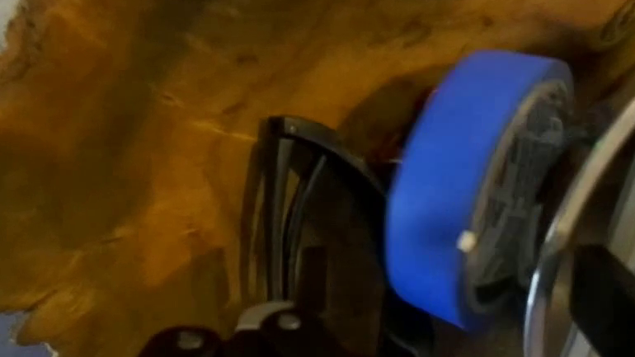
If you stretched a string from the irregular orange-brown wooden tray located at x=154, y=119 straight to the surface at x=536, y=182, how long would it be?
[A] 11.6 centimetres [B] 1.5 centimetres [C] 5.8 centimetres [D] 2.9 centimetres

A

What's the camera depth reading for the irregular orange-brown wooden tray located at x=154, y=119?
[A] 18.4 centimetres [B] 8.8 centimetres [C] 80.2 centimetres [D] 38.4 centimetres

A

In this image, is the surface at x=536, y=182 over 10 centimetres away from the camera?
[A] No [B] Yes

B

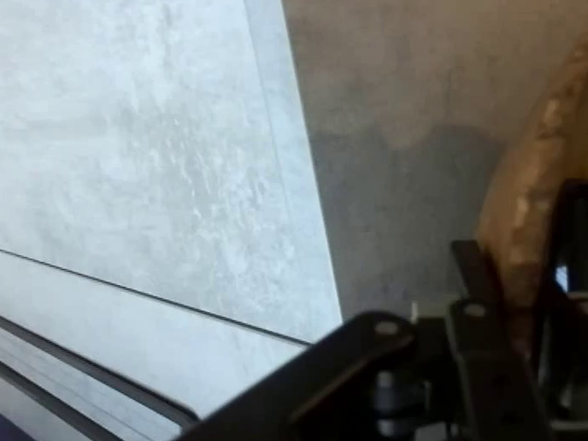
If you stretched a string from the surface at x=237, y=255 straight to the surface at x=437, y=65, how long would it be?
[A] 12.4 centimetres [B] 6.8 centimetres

A

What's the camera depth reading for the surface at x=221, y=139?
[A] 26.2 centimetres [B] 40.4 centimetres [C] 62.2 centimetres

A

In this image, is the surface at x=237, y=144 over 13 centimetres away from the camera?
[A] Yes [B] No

A

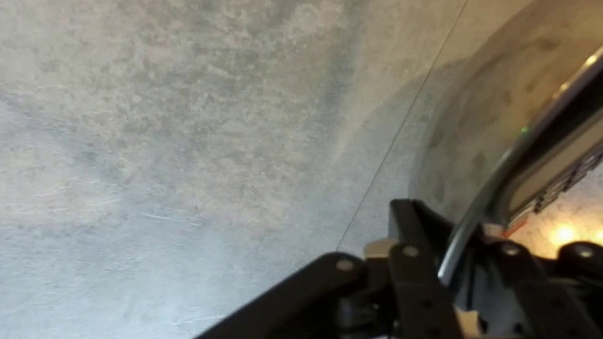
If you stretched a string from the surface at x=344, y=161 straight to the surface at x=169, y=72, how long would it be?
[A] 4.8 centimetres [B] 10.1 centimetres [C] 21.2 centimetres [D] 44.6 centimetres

B

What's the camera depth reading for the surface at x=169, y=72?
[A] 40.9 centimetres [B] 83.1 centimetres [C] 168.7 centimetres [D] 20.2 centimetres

D

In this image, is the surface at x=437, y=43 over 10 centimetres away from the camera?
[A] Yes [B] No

A

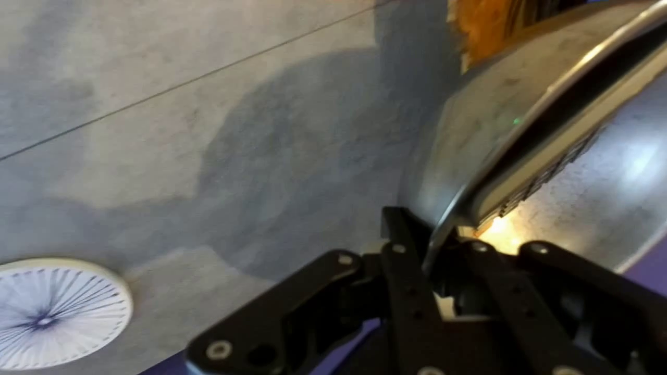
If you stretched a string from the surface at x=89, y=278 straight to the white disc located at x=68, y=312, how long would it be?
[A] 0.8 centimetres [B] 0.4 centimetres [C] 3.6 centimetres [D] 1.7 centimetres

C

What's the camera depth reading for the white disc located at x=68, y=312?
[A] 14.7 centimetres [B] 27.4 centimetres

B

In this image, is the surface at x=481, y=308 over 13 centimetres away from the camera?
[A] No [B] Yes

A

